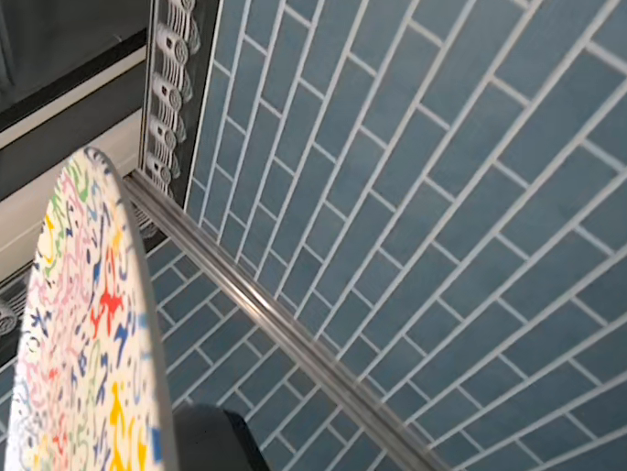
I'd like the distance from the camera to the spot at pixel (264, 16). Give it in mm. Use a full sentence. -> The camera sees the spot at pixel (264, 16) at a depth of 664 mm.
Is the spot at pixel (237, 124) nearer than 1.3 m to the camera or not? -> Yes.
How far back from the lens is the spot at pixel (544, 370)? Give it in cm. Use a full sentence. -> The spot at pixel (544, 370) is at a depth of 70.4 cm.
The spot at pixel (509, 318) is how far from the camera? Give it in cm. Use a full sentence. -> The distance from the camera to the spot at pixel (509, 318) is 69.7 cm.
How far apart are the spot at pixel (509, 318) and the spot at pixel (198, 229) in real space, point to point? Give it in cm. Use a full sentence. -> A string stretched from the spot at pixel (509, 318) to the spot at pixel (198, 229) would measure 46.1 cm.
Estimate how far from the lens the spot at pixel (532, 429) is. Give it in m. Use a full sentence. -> The spot at pixel (532, 429) lies at roughly 0.762 m from the camera.
